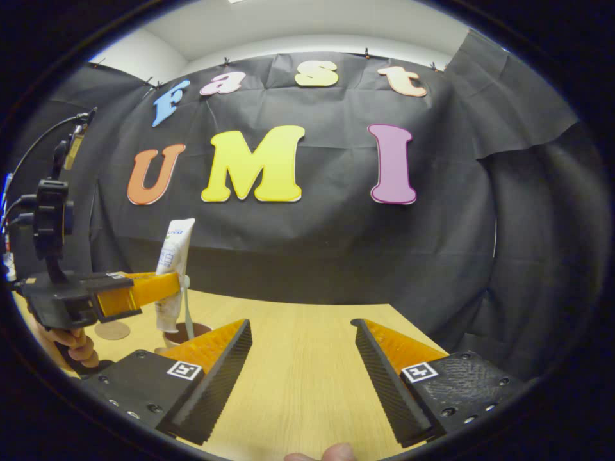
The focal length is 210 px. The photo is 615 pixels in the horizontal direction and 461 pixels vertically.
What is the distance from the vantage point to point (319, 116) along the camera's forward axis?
2.478 ft

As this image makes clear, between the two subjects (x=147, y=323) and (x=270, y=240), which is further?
(x=270, y=240)

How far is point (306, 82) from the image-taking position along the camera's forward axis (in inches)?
31.79

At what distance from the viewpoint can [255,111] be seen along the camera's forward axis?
80.0cm

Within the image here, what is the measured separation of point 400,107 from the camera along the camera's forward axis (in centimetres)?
71.9

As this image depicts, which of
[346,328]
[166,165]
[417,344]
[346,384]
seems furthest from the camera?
[166,165]

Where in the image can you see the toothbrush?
[188, 317]

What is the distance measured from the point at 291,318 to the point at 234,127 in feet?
3.02

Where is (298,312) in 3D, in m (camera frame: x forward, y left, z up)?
(0.623, 0.028, -0.303)

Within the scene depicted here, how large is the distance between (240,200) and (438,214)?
0.76 m

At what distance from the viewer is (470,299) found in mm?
639

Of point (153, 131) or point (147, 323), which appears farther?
point (153, 131)

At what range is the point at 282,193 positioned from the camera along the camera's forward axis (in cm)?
71.9

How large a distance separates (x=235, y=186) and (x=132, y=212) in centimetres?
63.2

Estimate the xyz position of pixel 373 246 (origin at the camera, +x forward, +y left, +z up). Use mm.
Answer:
(699, -233, -62)

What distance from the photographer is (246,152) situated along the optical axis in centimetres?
75.8

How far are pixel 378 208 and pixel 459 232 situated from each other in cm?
36.8

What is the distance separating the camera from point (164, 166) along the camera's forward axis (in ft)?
2.65
